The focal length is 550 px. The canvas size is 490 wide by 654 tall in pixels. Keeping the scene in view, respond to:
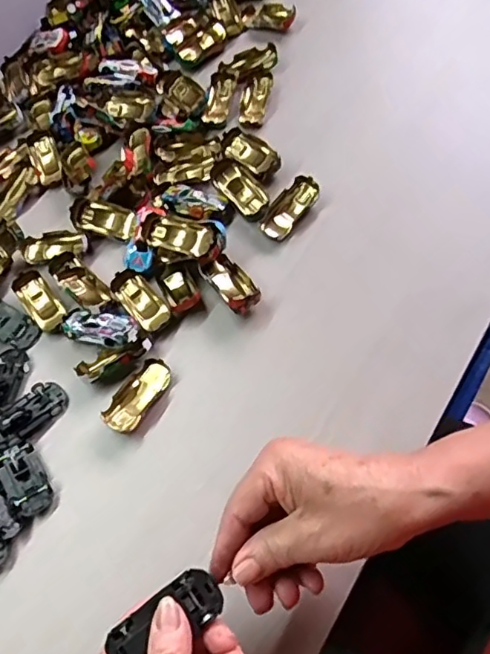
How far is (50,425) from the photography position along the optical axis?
1.464 ft

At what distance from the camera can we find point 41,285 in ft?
1.635

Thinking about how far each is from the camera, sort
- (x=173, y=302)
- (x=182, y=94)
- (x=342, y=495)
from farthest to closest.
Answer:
(x=182, y=94) > (x=173, y=302) > (x=342, y=495)

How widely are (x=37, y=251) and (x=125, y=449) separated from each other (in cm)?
21.1

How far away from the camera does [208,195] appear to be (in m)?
0.503

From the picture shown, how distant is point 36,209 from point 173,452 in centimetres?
28.3

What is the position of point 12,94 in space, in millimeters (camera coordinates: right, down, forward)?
(-258, -259, 612)

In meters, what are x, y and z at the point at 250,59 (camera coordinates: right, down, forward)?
(0.006, -0.287, 0.593)

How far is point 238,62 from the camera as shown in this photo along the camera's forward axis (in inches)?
23.88

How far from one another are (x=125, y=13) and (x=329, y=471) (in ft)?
1.869

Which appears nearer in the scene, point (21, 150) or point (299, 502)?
point (299, 502)

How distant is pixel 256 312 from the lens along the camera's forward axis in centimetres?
46.2

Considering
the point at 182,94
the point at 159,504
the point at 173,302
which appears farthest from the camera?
the point at 182,94

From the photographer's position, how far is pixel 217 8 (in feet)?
2.058

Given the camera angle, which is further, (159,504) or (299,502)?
(159,504)

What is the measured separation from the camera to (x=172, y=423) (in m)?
0.438

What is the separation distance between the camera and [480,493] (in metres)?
0.279

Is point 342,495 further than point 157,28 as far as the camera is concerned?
No

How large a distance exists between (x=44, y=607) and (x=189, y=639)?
0.526 ft

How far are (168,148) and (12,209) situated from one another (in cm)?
16.7

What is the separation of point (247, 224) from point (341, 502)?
0.948 feet

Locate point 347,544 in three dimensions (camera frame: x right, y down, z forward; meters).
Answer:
(0.051, 0.109, 0.278)

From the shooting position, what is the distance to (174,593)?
302 mm
